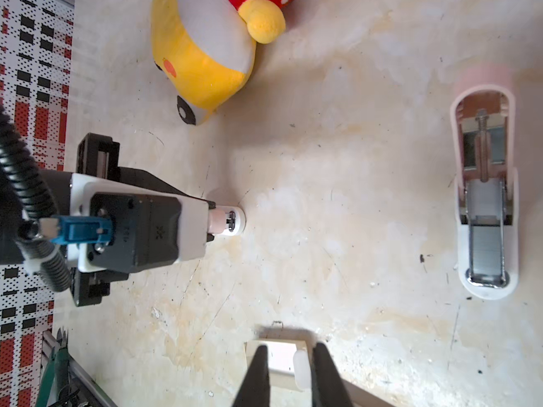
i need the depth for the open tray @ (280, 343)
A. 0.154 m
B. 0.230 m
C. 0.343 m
B
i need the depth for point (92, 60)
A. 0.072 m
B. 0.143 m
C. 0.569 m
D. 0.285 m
C
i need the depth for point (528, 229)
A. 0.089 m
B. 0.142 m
B
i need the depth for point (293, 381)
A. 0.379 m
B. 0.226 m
B
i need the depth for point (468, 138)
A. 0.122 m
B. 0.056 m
A
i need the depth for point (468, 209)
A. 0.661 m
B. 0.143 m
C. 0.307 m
B
